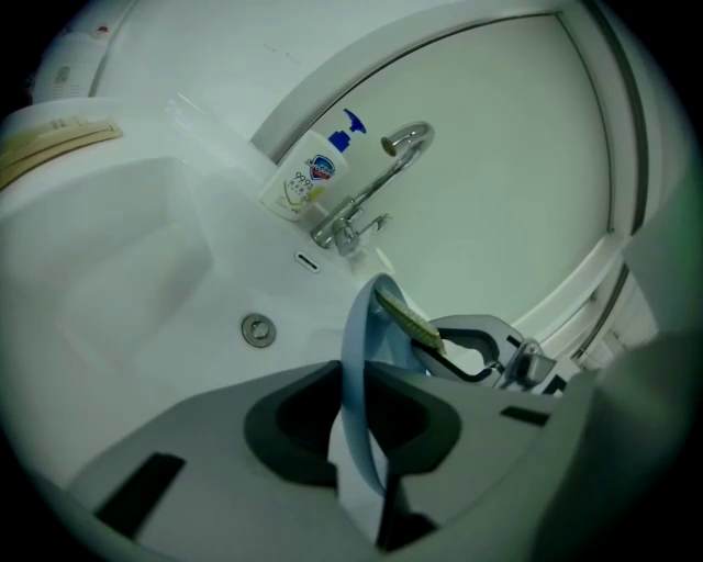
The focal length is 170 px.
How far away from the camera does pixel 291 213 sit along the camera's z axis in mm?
264

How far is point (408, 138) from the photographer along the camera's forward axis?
0.422 ft

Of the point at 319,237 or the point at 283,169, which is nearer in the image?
the point at 283,169

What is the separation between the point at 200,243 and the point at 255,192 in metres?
0.13

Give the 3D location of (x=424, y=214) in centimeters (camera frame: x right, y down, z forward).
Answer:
(24.2, -21.9, 48.9)

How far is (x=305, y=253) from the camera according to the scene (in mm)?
286

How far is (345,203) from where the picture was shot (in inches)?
11.02

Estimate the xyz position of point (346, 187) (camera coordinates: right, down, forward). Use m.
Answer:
(-0.010, -0.274, 0.438)

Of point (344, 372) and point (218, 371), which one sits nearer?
point (344, 372)

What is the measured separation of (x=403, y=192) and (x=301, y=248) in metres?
0.37

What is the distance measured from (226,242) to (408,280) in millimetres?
576

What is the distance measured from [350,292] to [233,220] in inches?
10.08

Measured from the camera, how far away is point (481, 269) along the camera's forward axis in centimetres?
61.6

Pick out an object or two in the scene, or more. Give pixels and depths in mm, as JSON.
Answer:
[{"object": "round metal drain", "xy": [257, 329], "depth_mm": 269}, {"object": "blue plate", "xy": [358, 329], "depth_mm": 106}]

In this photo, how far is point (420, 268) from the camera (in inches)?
23.33

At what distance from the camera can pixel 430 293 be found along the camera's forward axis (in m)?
0.66

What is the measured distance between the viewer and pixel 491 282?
0.66 m

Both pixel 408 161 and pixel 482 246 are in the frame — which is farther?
pixel 482 246
